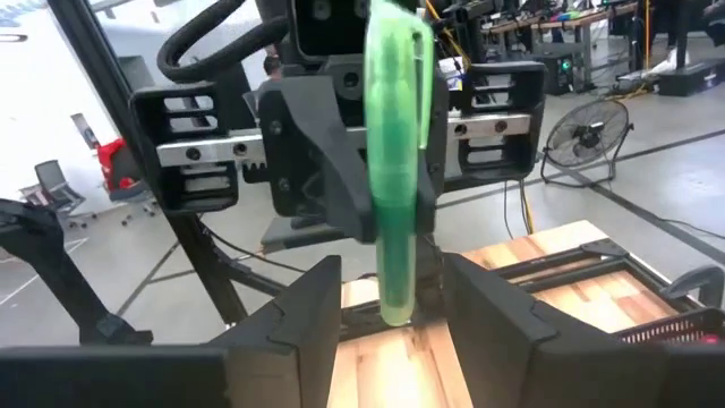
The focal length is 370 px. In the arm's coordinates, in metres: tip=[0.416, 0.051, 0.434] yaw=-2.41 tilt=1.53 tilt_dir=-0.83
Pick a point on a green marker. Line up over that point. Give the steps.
Green marker: at (399, 39)
Spot straight below the gripper: (394, 269)
Gap right in the picture ≈ 0.016 m
Gap up in the picture ≈ 0.000 m
Picture right, in the arm's axes = (cos(yaw), sin(yaw)) = (cos(-2.41), sin(-2.41)) = (-0.744, -0.668)
Picture up, in the arm's axes = (-sin(yaw), cos(yaw)) = (0.668, -0.744)
Move = gap right · picture right + gap up · picture up = 0.016 · (-0.744, -0.668) + 0.000 · (0.668, -0.744) = (-0.012, -0.011) m
Target = tip + move = (0.416, 0.051) + (-0.012, -0.011) = (0.404, 0.040) m
Distance to move = √((-0.012)² + (-0.011)²) = 0.016 m
Already lined up (within 0.02 m)? 0.016 < 0.02, so yes
